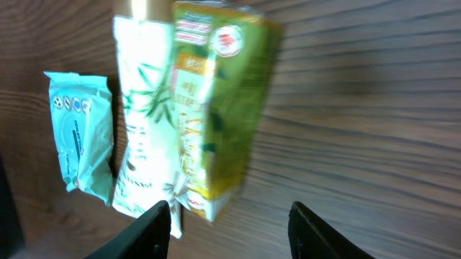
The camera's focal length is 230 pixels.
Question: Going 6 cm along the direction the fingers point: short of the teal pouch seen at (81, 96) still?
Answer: yes

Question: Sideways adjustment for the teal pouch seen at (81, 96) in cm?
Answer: 13.2 cm to the left

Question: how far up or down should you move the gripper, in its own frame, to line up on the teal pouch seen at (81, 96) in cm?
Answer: 1.2 cm up

